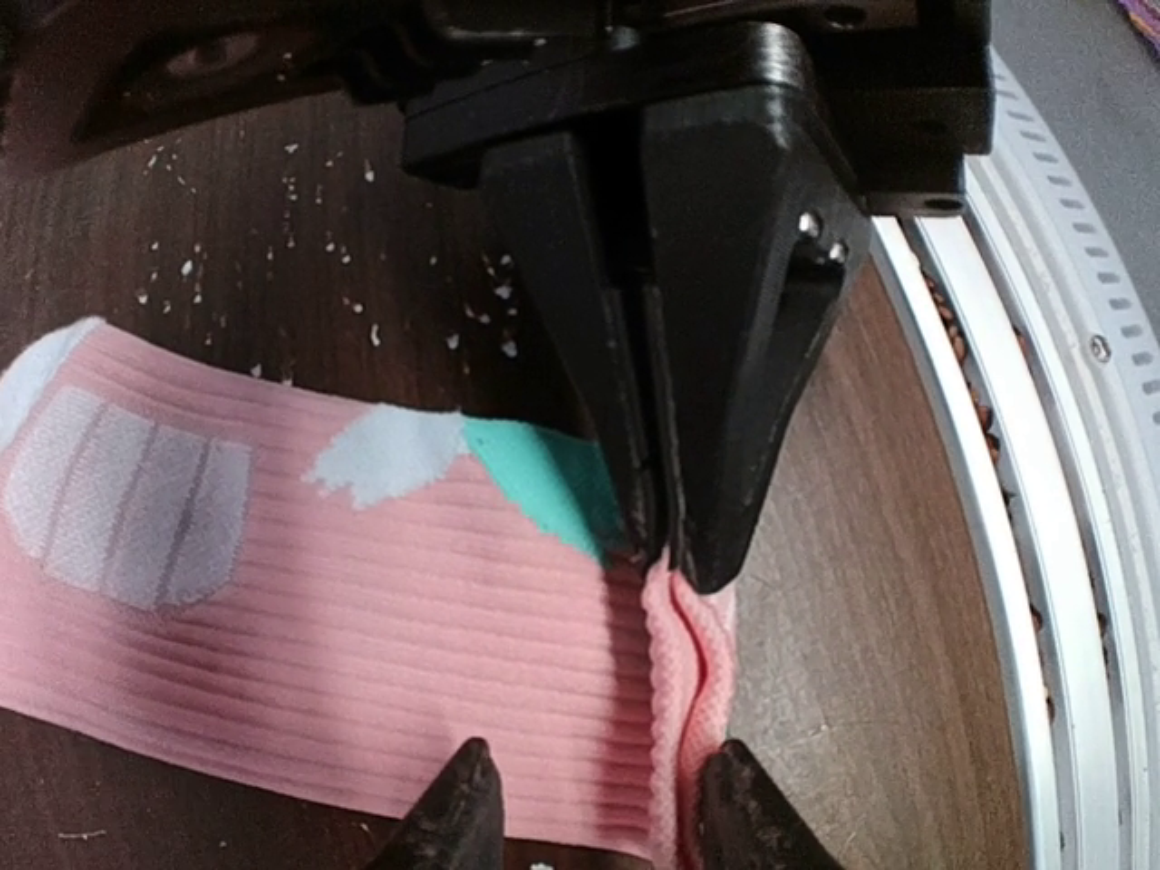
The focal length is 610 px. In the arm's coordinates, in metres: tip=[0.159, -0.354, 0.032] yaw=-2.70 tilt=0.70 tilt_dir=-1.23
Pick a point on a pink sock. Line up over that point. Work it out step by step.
Pink sock: at (276, 588)
Going straight down, the gripper lands at: (593, 747)
Gap right in the image: about -0.064 m
Gap up in the image: about 0.028 m
Image right, in the arm's axes = (cos(yaw), sin(yaw)) = (cos(-2.70), sin(-2.70)) = (-0.904, -0.427)
Image up, in the arm's axes = (-sin(yaw), cos(yaw)) = (0.427, -0.904)
Move = gap right * image right + gap up * image up = -0.064 * (-0.904, -0.427) + 0.028 * (0.427, -0.904) = (0.070, 0.002) m
Target = tip + move = (0.159, -0.354) + (0.070, 0.002) = (0.229, -0.352) m
Length of the move = sqrt(0.070^2 + 0.002^2) = 0.070 m
Lined up before the move (within 0.02 m)? 0.070 >= 0.02, so no
